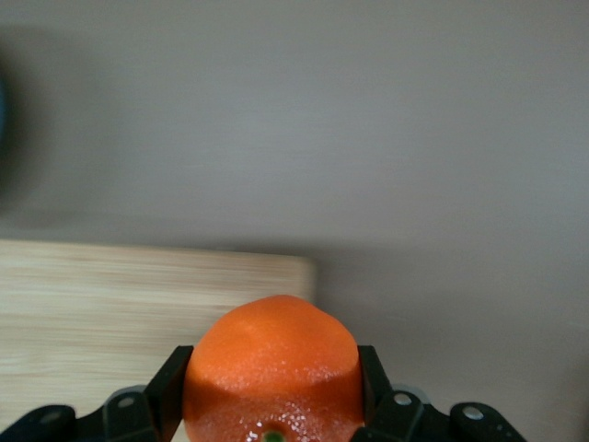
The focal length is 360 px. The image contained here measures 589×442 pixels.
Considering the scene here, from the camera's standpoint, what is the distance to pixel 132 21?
240 mm

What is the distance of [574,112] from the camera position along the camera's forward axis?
26.0 centimetres

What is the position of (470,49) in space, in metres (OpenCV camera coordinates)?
(0.124, -0.126, 0.253)

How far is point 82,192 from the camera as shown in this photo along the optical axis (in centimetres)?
24.6

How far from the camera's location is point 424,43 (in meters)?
0.25

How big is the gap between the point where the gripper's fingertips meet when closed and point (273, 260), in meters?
0.09

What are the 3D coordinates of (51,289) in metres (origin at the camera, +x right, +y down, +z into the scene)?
(-0.164, 0.043, 0.236)

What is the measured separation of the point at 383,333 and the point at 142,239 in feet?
0.61

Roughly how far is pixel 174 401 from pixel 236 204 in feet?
0.48

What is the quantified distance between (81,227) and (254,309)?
171 millimetres

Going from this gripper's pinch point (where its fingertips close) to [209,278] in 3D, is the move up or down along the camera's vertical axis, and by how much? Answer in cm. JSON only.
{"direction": "up", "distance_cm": 2.6}

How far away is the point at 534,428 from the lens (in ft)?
0.90

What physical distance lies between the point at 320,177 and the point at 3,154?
0.716 ft

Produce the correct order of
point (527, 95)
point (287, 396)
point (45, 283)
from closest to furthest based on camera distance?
point (287, 396) → point (45, 283) → point (527, 95)

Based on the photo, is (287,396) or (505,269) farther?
(505,269)

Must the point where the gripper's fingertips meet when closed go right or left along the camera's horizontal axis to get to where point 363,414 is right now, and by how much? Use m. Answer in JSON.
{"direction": "right", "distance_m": 0.035}

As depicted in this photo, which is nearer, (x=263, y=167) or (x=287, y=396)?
(x=287, y=396)

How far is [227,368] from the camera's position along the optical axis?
12.7cm

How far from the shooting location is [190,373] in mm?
135

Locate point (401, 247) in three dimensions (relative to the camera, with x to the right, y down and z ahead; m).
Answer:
(0.076, 0.016, 0.261)

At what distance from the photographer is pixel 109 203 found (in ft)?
0.81

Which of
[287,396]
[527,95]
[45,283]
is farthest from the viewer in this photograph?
[527,95]

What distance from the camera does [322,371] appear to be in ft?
0.42

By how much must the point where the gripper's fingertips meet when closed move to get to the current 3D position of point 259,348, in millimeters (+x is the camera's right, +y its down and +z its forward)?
(-4, -17, -35)

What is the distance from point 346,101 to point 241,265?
0.445 feet

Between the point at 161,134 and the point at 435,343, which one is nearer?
the point at 161,134

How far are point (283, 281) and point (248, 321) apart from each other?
0.345 feet
